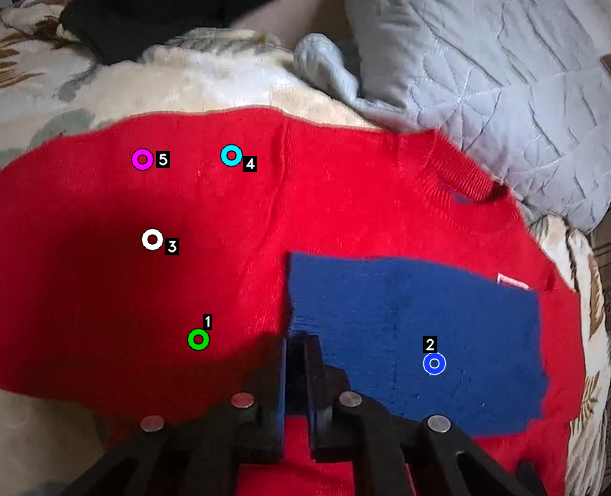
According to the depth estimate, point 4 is 0.15 m from the camera.
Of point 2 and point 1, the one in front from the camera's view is point 1.
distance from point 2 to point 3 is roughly 0.14 m
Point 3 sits 0.11 m from the camera.
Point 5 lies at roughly 0.13 m from the camera.
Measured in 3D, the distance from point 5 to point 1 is 0.10 m.
